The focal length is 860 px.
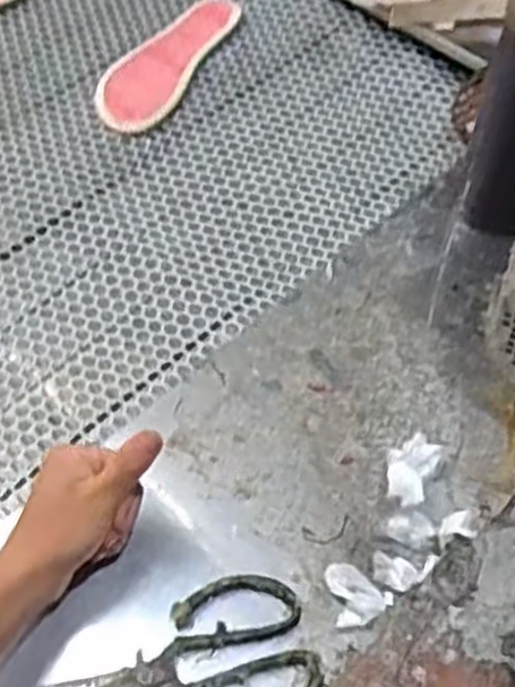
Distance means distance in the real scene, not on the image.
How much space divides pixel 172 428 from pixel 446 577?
23.3cm

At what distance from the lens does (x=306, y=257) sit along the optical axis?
80.7 cm

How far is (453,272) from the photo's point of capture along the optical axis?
751mm

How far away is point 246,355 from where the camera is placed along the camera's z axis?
0.699 m

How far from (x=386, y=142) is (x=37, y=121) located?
350 millimetres

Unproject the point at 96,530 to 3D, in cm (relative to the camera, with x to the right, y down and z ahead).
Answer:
(-10.3, 12.0, 54.1)

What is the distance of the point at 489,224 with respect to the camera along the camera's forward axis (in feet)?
2.521

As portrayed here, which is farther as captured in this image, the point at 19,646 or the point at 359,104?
the point at 359,104

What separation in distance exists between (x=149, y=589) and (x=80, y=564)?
2.32 inches

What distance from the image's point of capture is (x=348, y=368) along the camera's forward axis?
0.692 metres

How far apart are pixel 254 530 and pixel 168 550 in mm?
63

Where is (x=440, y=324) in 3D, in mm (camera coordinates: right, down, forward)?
(152, -14, 719)

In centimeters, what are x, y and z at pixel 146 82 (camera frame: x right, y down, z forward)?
(-11.4, -26.3, 93.6)

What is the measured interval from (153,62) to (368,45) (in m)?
0.229

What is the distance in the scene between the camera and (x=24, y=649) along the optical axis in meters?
0.539

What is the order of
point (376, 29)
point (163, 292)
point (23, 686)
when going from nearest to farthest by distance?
point (23, 686) < point (163, 292) < point (376, 29)

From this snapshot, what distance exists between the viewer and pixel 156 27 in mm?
986

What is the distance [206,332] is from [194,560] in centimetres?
22.9

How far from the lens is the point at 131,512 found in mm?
573

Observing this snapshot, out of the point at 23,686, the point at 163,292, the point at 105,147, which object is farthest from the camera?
the point at 105,147

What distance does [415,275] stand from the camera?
0.751m

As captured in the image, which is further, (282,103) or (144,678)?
(282,103)

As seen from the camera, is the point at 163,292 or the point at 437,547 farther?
the point at 163,292
